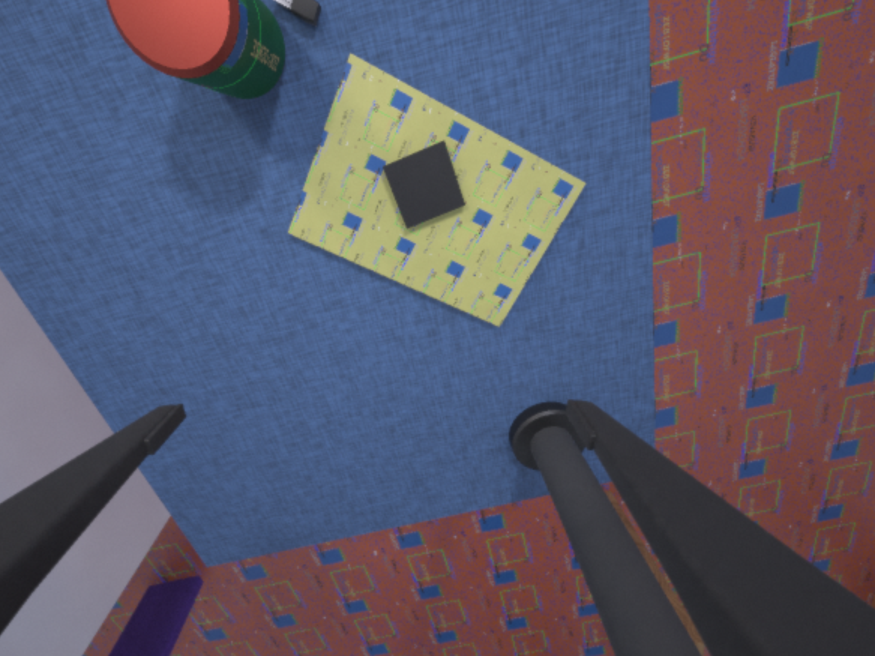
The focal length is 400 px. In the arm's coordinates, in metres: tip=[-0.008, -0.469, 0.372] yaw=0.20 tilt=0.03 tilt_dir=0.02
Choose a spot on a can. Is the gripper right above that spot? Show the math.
Can: pixel (198, 26)
Spot straight below the gripper: (393, 222)
Gap right in the image ≈ -0.106 m
Gap up in the image ≈ 0.127 m
Image right, in the arm's axes = (cos(yaw), sin(yaw)) = (cos(0.20), sin(0.20)) = (0.980, 0.199)
Image up, in the arm's axes = (-sin(yaw), cos(yaw)) = (-0.199, 0.980)
Move = gap right × image right + gap up × image up = -0.106 × (0.980, 0.199) + 0.127 × (-0.199, 0.980) = (-0.129, 0.103) m
New position = tip + move = (-0.008, -0.469) + (-0.129, 0.103) = (-0.137, -0.366) m
Length of the move = √((-0.129)² + 0.103²) = 0.165 m
Lined up (within 0.02 m)? 0.165 ≥ 0.02, so no
